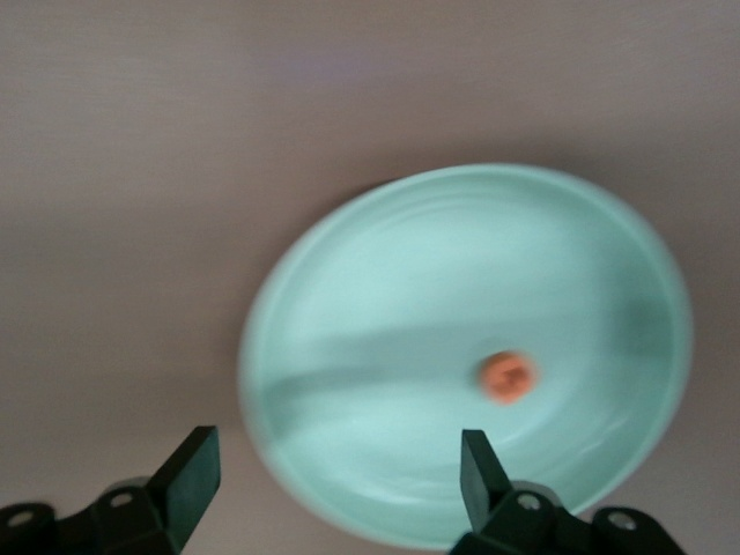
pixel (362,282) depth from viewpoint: 8.2 inches
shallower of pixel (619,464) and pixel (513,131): pixel (513,131)
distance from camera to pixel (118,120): 7.4 inches
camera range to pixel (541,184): 7.2 inches
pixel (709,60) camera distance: 7.3 inches
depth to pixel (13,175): 7.6 inches
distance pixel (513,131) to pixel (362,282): 3.7 inches
